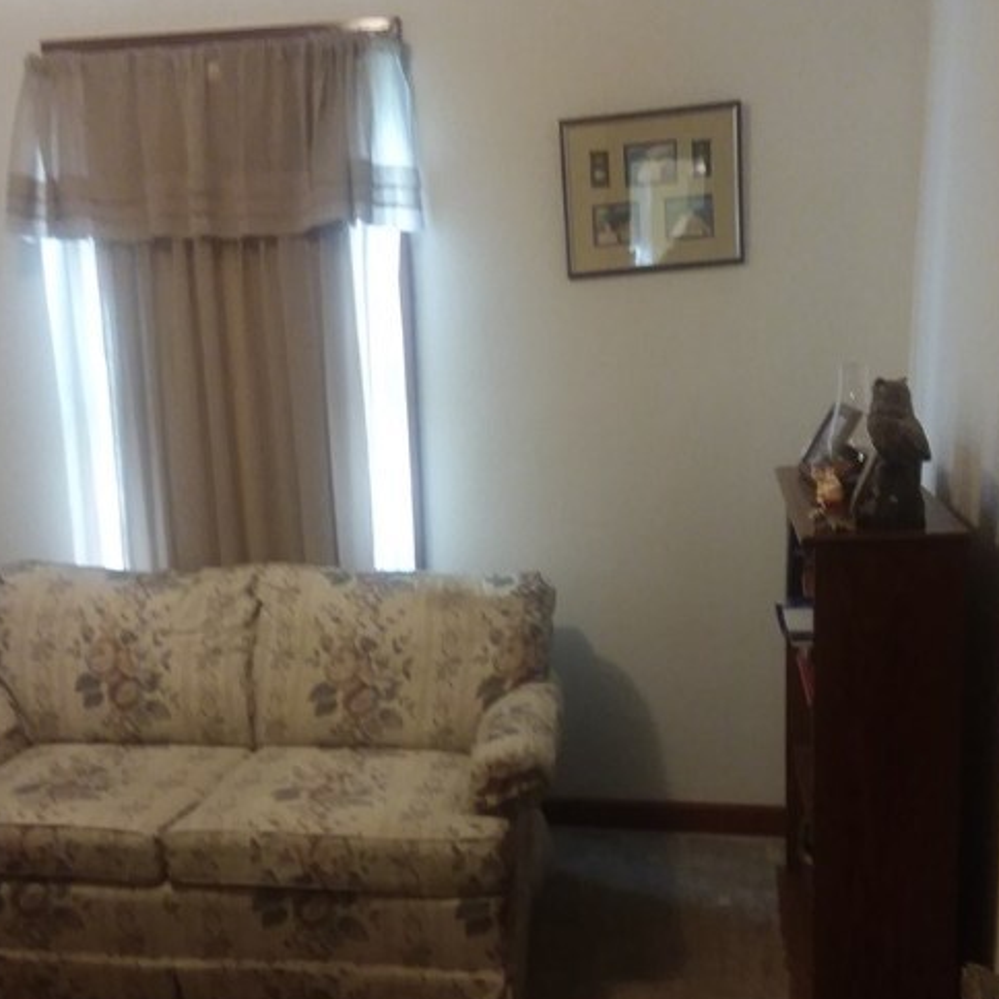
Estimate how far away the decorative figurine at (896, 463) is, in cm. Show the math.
Endpoints: (901, 378), (886, 530)
Physical size ≈ 25.3 cm
Size in the image = √((901 − 886)² + (530 − 378)²) = 153 px
Focal length ≈ 1240 px
Depth = focal length × physical size ÷ size in the image = 1240 × 25.3 ÷ 153 = 205.0 cm
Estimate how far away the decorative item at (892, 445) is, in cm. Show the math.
Endpoints: (902, 378), (886, 530)
Physical size ≈ 25.3 cm
Size in the image = √((902 − 886)² + (530 − 378)²) = 153 px
Depth = focal length × physical size ÷ size in the image = 1240 × 25.3 ÷ 153 = 205.0 cm
